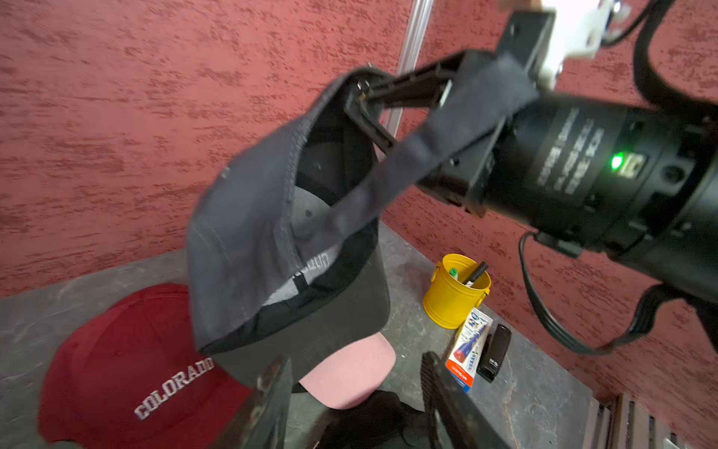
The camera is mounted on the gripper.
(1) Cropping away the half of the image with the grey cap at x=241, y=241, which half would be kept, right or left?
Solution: right
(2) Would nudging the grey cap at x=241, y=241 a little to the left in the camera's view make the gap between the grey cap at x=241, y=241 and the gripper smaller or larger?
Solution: larger
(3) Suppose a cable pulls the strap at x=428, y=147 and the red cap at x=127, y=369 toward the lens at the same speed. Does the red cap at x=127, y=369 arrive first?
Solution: no
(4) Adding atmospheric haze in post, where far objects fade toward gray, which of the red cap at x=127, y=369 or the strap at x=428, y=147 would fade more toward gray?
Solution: the red cap
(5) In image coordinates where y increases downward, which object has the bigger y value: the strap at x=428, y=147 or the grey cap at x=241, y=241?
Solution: the grey cap
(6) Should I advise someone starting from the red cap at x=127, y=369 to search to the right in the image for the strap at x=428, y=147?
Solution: yes
